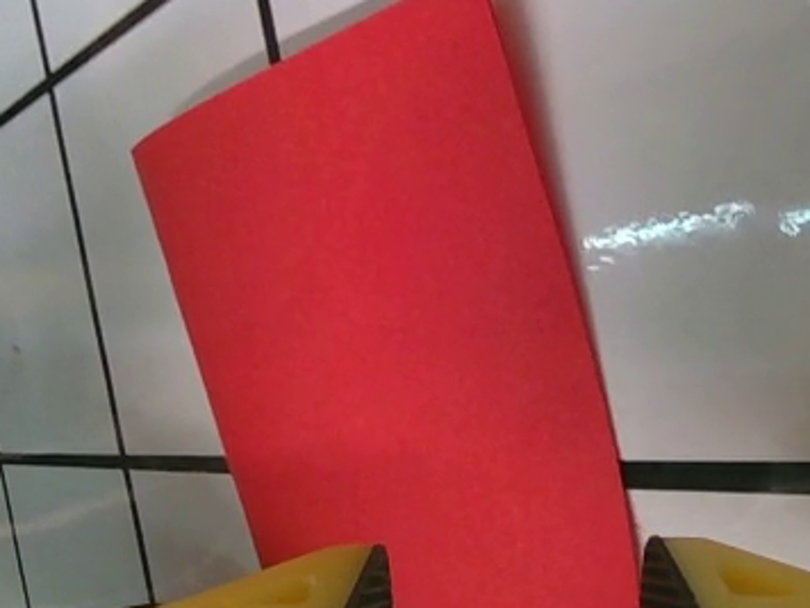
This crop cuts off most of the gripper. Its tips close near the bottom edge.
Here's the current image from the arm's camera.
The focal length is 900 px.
gripper move toward the red paper sheet located at (353, 217): Left 26 mm, up 11 mm, forward 70 mm
